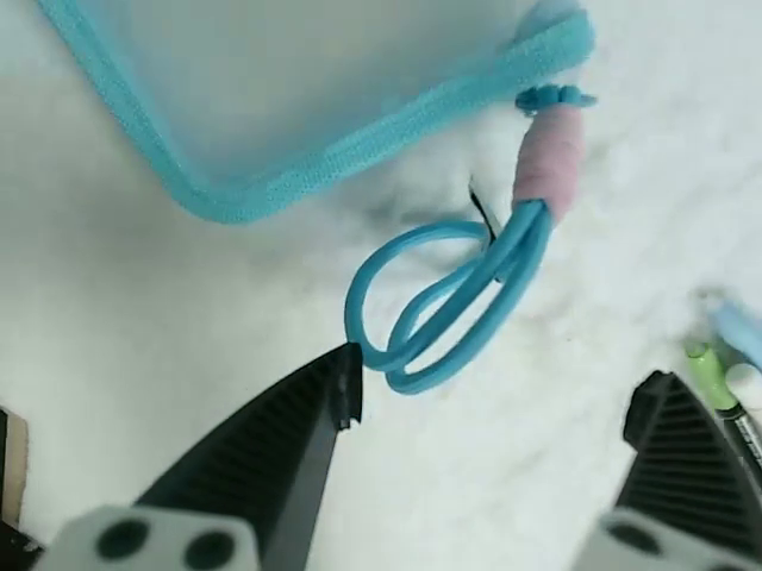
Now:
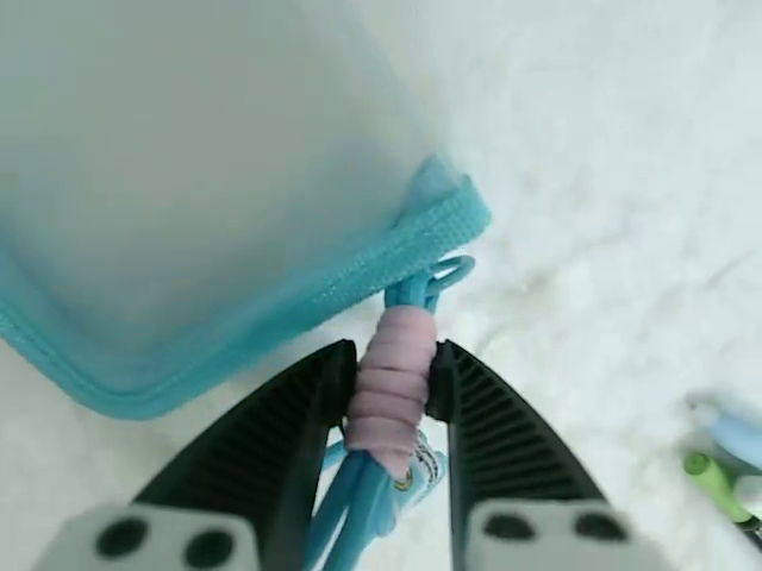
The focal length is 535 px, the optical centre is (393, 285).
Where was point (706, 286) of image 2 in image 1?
[733, 183]
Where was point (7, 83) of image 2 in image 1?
out of view
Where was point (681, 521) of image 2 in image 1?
hidden
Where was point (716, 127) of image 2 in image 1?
out of view
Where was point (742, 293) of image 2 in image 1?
out of view
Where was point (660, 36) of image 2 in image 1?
out of view
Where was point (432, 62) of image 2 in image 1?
out of view
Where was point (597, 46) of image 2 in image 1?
out of view
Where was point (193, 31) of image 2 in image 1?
out of view
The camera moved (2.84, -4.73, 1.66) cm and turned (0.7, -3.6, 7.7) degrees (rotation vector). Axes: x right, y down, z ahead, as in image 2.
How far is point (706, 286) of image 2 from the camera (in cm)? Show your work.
Same point in image 1: (733, 183)
Lens distortion: small
Corrected for the turn = (733, 183) rotated by (-0.7, 3.6, -7.7) degrees = (764, 137)
Shift in y = 137 − 286 = -149 px
Pixels from centre = 137 − 285 = -148 px
Depth = (focal length × move down − pixels from centre × move ahead) / shift = (535 × (-4.73) − (-148) × 1.66) / (-149) = (-2530.55 − (-245.68)) / (-149) = -2284.87 / (-149) = 15.3 cm
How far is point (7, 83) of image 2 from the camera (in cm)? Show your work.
Same point in image 1: out of view, so can't triangulate
Depth ≈ 13.7 cm
